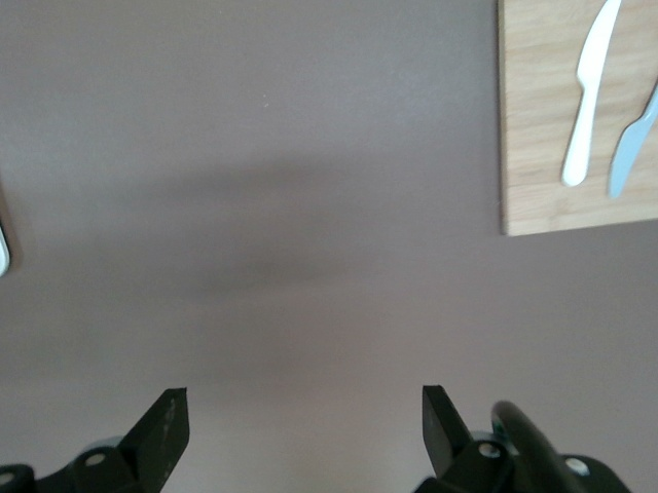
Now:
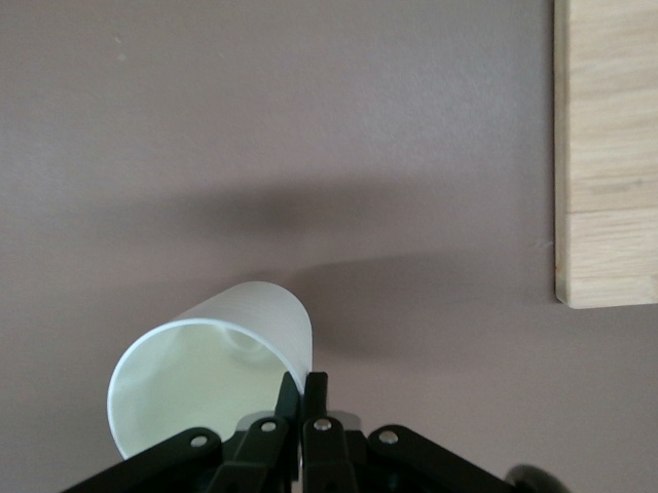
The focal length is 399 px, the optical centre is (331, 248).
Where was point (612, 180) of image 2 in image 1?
[528, 169]
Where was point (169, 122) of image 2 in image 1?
[293, 141]
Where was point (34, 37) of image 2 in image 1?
[216, 94]
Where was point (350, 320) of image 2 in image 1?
[392, 249]
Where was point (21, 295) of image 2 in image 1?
[196, 243]
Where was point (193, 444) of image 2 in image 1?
on the gripper
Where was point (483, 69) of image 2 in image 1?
[464, 112]
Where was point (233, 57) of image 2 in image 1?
[331, 105]
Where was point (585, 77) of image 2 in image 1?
[514, 118]
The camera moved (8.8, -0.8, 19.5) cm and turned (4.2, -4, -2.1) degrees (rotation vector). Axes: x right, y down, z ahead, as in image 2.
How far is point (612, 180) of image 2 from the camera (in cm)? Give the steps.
Match in image 1: (528, 169)
Lens distortion: small
Without the rotation = (528, 169) rotated by (-4.2, 4, 2.1) degrees = (564, 205)
Shift in x = 564 - 612 = -48 px
Pixels from centre = 564 - 331 = 233 px
Depth = (focal length * move right - pixels from centre * move ahead) / shift = (399 * 8.8 - 233 * 19.5) / (-48) = (3511.2 - 4543.5) / (-48) = -1032.3 / (-48) = 21.5 cm
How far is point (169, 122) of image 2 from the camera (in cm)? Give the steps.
Match in image 1: (293, 141)
Lens distortion: small
Without the rotation = (293, 141) rotated by (-4.2, 4, 2.1) degrees = (325, 171)
Shift in x = 325 - 169 = 156 px
Pixels from centre = 325 - 331 = -6 px
Depth = (focal length * move right - pixels from centre * move ahead) / shift = (399 * 8.8 - (-6) * 19.5) / 156 = (3511.2 - (-117)) / 156 = 3628.2 / 156 = 23.3 cm
